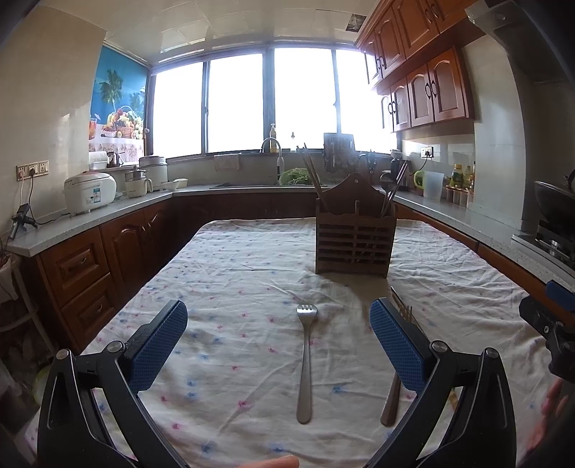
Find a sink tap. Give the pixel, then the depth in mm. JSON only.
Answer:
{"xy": [280, 162], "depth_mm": 1730}

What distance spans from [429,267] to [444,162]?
1.349 meters

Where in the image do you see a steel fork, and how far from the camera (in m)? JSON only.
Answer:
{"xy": [306, 364], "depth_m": 0.208}

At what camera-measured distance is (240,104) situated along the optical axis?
6.245 ft

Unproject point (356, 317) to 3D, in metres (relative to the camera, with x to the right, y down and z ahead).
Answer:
(0.110, 0.111, 0.278)

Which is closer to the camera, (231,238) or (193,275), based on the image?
(193,275)

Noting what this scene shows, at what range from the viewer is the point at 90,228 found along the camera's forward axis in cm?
70.5

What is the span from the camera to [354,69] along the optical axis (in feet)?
5.543

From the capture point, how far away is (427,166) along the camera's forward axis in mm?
1455

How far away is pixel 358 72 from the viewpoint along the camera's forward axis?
1699 mm

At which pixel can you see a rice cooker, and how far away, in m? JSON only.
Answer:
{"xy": [90, 193], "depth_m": 0.871}

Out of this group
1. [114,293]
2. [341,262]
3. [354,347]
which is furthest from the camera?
[114,293]

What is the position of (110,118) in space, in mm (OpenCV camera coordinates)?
(-1460, -1038, 1332)

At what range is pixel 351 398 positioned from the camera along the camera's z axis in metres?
0.159

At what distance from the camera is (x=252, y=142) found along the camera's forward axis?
6.602 feet

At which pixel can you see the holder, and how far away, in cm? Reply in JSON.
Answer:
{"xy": [354, 239], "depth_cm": 37.5}

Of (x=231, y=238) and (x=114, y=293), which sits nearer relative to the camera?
(x=231, y=238)

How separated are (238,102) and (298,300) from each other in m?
2.160

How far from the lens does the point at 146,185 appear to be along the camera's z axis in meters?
1.388

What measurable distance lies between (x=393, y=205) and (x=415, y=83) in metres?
1.386

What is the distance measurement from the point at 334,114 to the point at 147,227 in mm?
1877
